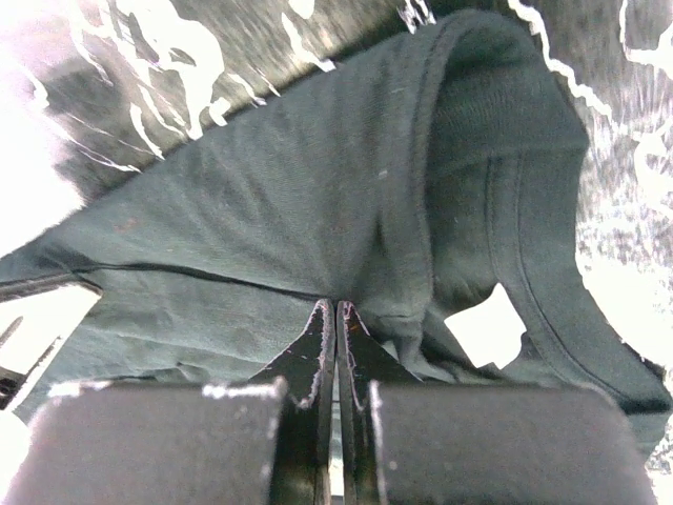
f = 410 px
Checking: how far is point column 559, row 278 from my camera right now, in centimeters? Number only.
16
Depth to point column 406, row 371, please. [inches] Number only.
3
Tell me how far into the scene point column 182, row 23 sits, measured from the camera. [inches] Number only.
6
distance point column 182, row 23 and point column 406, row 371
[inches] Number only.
6
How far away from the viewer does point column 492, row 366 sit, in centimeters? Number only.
18
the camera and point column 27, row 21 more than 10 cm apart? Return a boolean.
True
